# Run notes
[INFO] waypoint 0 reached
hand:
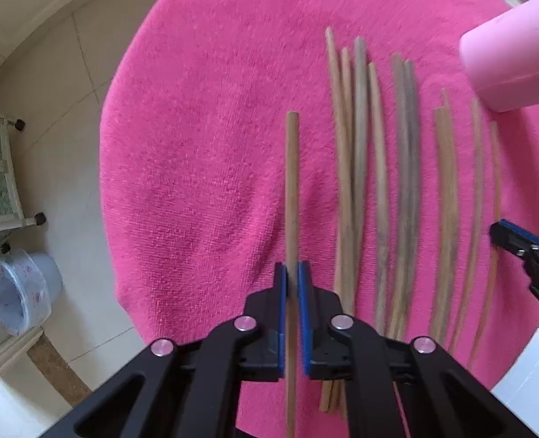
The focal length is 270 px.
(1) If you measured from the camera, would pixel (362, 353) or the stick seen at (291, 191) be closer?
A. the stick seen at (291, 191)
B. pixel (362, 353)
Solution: B. pixel (362, 353)
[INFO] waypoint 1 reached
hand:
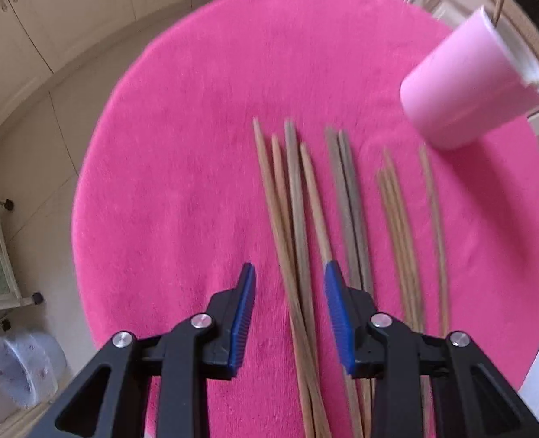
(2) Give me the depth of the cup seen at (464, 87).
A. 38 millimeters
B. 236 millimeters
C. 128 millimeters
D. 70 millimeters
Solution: C. 128 millimeters
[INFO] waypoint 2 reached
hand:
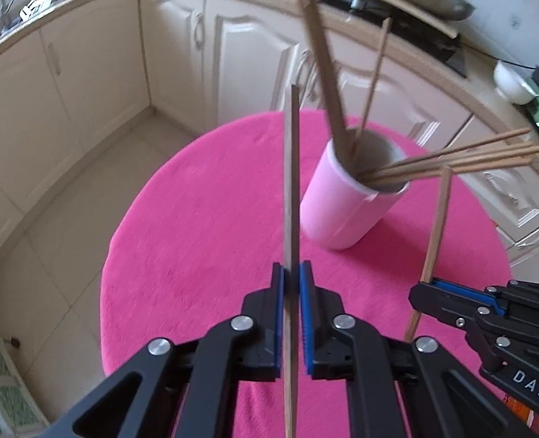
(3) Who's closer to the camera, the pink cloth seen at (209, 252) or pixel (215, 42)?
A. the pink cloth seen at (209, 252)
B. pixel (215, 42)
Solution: A. the pink cloth seen at (209, 252)
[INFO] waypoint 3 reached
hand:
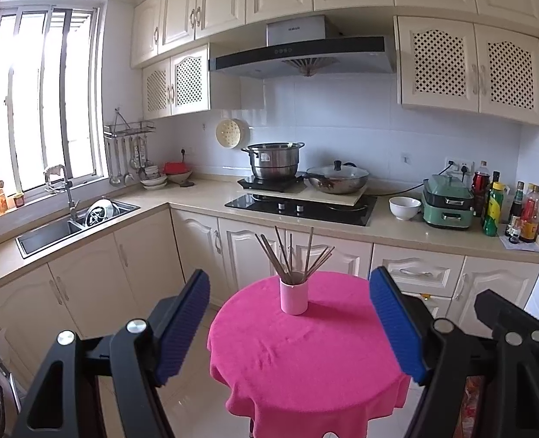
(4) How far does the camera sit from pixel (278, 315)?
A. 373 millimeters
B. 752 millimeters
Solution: B. 752 millimeters
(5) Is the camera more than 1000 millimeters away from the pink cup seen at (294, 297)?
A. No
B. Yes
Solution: A. No
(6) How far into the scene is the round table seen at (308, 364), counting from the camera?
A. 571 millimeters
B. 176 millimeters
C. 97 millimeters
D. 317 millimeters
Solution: A. 571 millimeters
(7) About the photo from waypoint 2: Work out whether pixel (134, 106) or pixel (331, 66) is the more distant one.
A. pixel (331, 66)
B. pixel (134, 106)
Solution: B. pixel (134, 106)
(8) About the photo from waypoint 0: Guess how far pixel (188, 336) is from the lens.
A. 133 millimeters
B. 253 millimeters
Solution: A. 133 millimeters
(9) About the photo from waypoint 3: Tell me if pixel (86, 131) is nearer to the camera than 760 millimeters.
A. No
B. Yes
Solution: A. No
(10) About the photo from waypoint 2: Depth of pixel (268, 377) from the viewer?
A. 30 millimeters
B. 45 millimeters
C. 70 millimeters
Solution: C. 70 millimeters
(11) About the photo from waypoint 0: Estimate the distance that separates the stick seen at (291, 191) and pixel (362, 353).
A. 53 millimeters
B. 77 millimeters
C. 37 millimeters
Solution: B. 77 millimeters
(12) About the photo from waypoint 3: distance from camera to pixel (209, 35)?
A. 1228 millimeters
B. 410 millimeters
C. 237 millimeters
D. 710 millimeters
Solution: A. 1228 millimeters
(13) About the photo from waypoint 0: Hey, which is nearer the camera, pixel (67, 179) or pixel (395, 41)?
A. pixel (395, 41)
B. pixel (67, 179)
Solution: A. pixel (395, 41)
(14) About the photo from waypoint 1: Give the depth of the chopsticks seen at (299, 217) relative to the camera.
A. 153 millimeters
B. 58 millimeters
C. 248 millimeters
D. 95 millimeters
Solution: A. 153 millimeters
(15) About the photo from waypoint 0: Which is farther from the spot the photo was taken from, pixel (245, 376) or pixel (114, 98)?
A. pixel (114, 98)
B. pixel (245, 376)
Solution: A. pixel (114, 98)
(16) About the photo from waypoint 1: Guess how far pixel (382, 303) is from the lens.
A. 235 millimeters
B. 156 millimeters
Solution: B. 156 millimeters
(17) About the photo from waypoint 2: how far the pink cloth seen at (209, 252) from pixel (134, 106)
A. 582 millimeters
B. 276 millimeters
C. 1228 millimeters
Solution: C. 1228 millimeters
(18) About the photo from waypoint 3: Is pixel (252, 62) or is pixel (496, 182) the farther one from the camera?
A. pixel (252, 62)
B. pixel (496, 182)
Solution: A. pixel (252, 62)
